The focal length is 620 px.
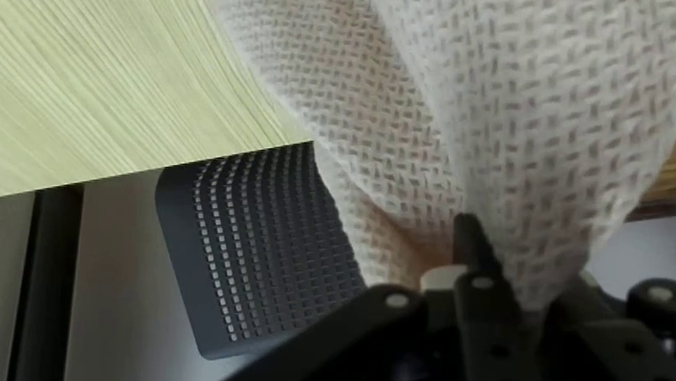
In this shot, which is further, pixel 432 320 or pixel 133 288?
pixel 133 288

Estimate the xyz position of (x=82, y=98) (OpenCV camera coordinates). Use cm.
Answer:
(-21.4, -7.7, 53.2)

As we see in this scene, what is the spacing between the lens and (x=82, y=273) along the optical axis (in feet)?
5.994

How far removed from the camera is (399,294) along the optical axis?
0.400ft

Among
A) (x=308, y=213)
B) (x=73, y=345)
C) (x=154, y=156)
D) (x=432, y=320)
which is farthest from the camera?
(x=73, y=345)

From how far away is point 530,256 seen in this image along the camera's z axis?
131mm

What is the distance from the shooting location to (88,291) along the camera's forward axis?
1.811 metres

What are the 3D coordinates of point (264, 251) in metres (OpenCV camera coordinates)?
(-0.092, 0.077, 0.789)

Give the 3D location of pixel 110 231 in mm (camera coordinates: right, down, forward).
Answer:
(-673, 122, 1872)

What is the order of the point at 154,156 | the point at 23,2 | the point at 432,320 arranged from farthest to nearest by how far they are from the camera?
the point at 154,156, the point at 23,2, the point at 432,320

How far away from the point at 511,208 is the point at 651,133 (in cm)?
3.3

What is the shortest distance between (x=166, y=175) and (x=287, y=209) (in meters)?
0.165

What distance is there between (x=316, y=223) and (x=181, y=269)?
183 mm

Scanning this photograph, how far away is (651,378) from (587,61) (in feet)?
0.224

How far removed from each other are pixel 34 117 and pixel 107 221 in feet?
4.637

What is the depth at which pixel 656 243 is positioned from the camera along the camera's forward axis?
8.497ft

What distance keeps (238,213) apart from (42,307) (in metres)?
1.181

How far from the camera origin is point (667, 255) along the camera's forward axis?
100.68 inches

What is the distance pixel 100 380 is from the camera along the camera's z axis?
1739 millimetres

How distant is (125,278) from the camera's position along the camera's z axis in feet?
5.992

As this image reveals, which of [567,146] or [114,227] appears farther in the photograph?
[114,227]

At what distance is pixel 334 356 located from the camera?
0.104 metres
